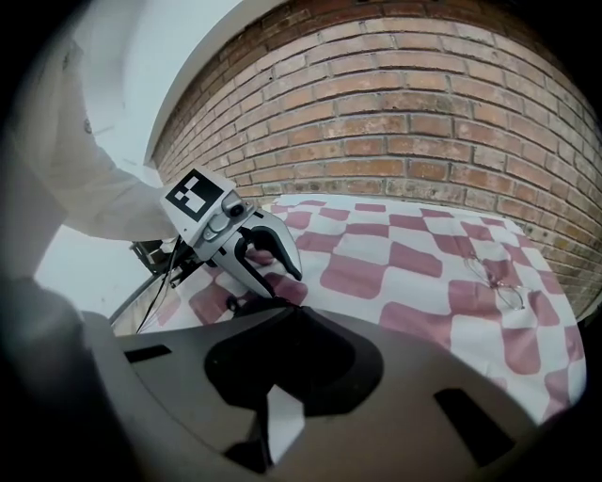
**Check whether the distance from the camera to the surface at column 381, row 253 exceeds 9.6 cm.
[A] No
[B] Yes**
[B]

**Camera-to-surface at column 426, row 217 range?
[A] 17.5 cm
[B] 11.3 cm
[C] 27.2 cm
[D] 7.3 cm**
[C]

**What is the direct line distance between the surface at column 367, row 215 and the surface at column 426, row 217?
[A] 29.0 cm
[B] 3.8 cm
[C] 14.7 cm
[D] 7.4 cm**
[C]

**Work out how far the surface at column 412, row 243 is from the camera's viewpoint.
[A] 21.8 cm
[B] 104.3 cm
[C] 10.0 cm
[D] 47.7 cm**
[A]

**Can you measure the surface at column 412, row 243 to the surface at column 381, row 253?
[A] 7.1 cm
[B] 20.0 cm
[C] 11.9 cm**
[A]

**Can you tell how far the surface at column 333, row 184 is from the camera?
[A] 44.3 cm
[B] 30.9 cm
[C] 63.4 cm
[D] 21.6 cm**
[A]

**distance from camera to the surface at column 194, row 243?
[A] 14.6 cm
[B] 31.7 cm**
[A]

